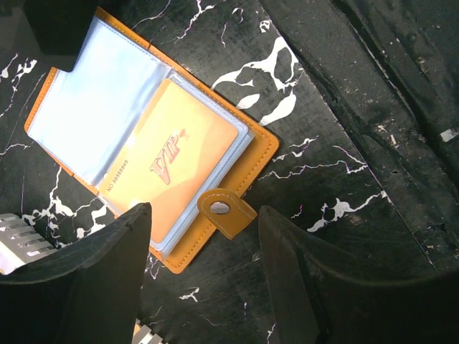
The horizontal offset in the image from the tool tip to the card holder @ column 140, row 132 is 3.8 cm left.
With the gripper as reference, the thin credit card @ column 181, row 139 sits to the left.
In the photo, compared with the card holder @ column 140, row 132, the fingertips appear lower.
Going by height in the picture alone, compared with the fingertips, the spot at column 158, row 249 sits lower.
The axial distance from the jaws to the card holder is 5.7 cm.
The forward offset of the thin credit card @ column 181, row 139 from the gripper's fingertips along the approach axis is 4.8 cm.
